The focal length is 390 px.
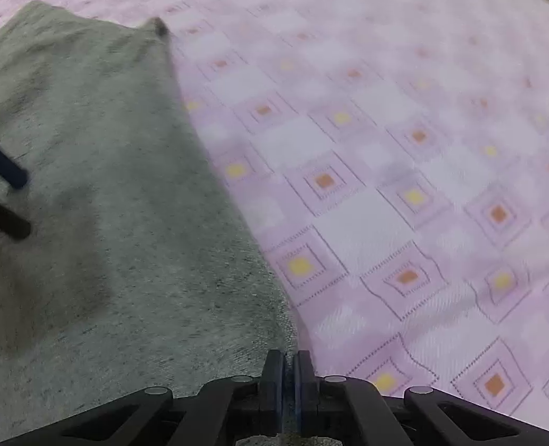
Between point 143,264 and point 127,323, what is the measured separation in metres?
0.028

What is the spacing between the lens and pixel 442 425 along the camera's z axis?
0.221 feet

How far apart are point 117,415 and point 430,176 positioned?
204 mm

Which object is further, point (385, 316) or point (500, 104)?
point (500, 104)

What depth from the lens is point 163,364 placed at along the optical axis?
0.484ft

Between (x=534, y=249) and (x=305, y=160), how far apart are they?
0.463 ft

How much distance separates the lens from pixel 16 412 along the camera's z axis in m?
0.136

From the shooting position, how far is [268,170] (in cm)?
22.3

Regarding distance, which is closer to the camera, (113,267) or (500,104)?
(113,267)

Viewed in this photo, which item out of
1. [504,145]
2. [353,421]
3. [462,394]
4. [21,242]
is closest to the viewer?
[353,421]

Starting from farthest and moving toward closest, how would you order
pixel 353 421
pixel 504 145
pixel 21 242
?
1. pixel 504 145
2. pixel 21 242
3. pixel 353 421

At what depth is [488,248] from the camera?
19.1 cm

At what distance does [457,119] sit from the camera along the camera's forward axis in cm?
24.9

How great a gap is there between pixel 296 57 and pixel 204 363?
23.4 cm

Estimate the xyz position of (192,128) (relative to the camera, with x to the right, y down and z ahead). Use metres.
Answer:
(-0.051, -0.060, 0.243)

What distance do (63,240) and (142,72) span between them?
0.155 metres

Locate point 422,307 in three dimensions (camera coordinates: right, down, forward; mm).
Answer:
(69, 38, 174)

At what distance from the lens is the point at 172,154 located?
228mm

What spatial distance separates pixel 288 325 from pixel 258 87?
17.6cm

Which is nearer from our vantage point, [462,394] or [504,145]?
[462,394]

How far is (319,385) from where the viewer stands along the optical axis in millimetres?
98

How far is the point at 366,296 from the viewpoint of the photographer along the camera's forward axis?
17.8cm

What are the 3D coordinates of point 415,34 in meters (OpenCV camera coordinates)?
(0.123, -0.174, 0.316)
